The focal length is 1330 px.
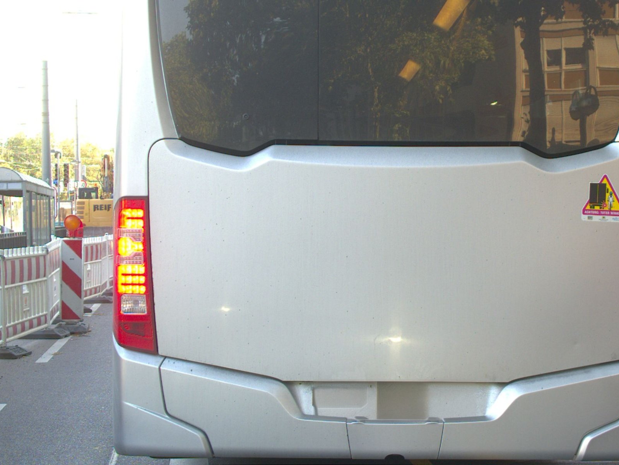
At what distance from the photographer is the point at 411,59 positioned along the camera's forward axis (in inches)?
225

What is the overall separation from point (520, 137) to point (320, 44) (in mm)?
950

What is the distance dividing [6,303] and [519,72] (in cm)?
898

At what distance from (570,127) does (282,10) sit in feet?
4.37

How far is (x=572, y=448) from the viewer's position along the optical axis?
576 centimetres

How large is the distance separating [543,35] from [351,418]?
1.83 meters

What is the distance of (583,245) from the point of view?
5.72m

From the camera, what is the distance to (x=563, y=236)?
5742 mm

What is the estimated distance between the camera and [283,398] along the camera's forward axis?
18.8ft

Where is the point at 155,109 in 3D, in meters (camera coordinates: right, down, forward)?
(-0.67, -0.53, 5.76)

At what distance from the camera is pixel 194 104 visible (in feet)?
18.7

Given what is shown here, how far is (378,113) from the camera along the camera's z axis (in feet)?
18.7

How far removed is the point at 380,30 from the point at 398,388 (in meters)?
1.54

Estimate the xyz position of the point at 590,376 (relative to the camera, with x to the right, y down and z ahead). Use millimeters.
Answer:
(1211, 613, 5706)

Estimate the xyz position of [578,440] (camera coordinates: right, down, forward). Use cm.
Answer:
(116, 89, 575)

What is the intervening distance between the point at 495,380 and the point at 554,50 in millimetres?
1435

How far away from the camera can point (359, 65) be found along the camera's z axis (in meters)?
5.70

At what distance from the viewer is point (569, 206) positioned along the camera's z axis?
5707mm
